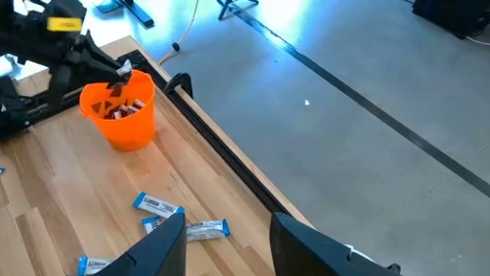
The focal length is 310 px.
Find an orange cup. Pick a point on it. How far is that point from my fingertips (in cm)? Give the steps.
Where the fingertips would meet: pixel (233, 225), depth ≈ 10.9 cm
Orange cup: pixel (127, 132), depth ≈ 61.5 cm
Forward = object depth - fingertip depth = 61.5 - 10.9 = 50.6 cm
Right of the fingertips ≈ -16.1 cm
Down from the fingertips ≈ -9.7 cm
Total distance = √(forward² + right² + down²) = √(50.6² + (-16.1)² + (-9.7)²) = 54.0 cm
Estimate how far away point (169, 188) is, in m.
0.619
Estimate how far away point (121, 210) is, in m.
0.596
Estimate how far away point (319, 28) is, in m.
2.368
